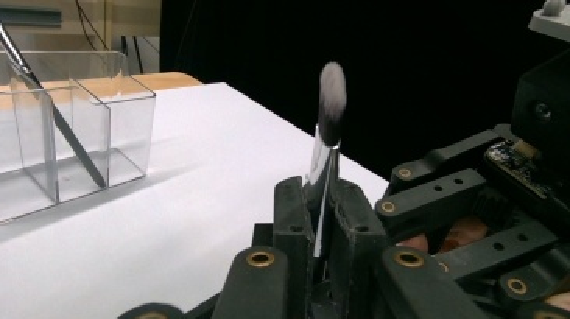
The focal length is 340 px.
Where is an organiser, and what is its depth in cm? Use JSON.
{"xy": [22, 171], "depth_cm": 23.4}
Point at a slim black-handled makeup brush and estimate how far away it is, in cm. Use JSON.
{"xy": [13, 55], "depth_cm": 23.3}
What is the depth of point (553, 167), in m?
0.13
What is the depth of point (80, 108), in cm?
24.0
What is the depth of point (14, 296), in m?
0.20
